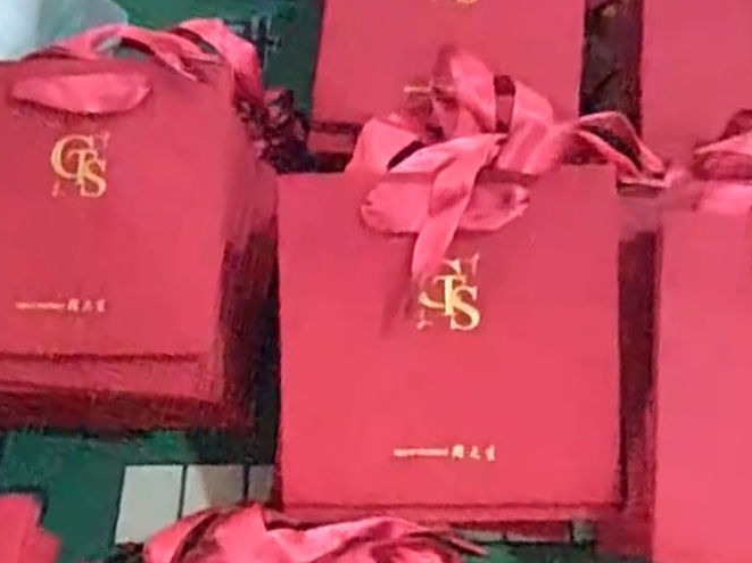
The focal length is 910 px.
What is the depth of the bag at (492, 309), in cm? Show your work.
Edges: (457, 49), (457, 513)
Real span ≈ 19.3 cm
Span in the image = 513 − 49 = 464 px
Distance from the camera = focal length × real span / span in the image = 910 × 19.3 / 464 = 37.9 cm
